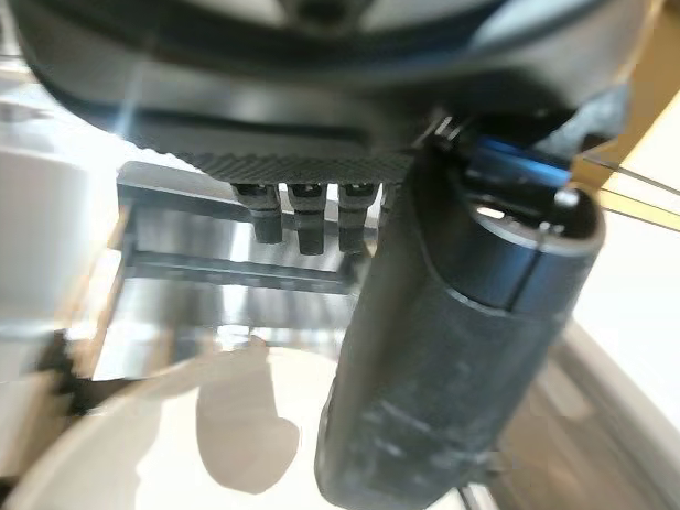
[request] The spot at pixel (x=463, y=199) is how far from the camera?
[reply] That's 5.0 centimetres.
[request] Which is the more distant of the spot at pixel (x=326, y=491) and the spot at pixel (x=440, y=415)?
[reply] It's the spot at pixel (x=326, y=491).
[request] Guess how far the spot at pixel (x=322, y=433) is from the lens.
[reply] 9.8 centimetres, roughly.
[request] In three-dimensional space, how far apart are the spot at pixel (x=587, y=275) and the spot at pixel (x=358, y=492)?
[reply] Just about 7.7 centimetres.
